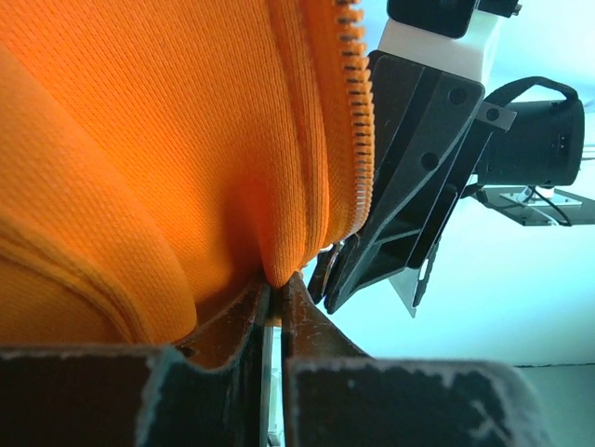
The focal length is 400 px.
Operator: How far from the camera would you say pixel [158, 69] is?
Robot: 3.5 in from the camera.
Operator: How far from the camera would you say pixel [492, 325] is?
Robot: 54.7 in from the camera.
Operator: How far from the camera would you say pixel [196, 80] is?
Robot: 3.7 in from the camera.
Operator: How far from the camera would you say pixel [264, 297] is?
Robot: 4.4 in from the camera.
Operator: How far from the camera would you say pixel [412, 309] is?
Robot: 27.1 in from the camera.
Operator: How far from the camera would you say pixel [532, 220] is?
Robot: 27.8 in from the camera.
